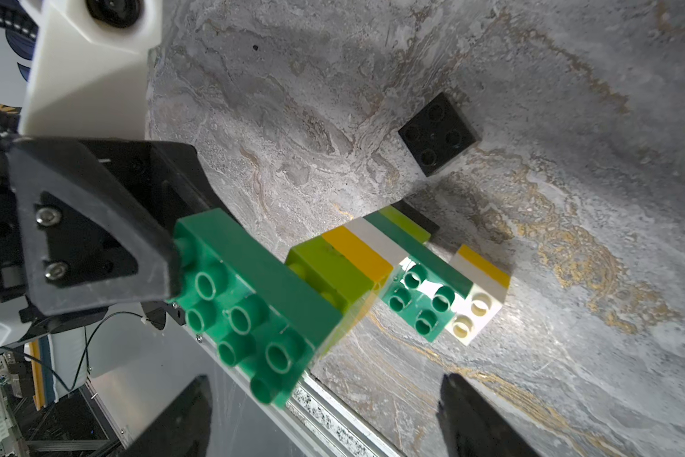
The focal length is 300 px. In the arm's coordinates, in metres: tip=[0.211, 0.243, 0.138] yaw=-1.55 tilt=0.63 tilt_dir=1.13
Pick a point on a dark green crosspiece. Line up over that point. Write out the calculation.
Dark green crosspiece: pixel (269, 323)
Spot straight below the gripper: (410, 302)
Gap right in the picture: about -0.019 m
Gap up in the picture: about 0.019 m, ignoring height (the point only appears below the landing spot because of the viewpoint)
Picture right, in the arm's axes = (cos(yaw), sin(yaw)) = (cos(-1.55), sin(-1.55)) = (0.021, -1.000)
Picture up, in the arm's axes = (-sin(yaw), cos(yaw)) = (1.000, 0.021)
Move = gap right * picture right + gap up * picture up = -0.019 * (0.021, -1.000) + 0.019 * (1.000, 0.021) = (0.019, 0.019) m
New position = tip + move = (0.211, 0.243) + (0.019, 0.019) = (0.230, 0.262) m
Distance to move = sqrt(0.019^2 + 0.019^2) = 0.027 m
Lined up to begin with (within 0.02 m)? 0.027 >= 0.02, so no
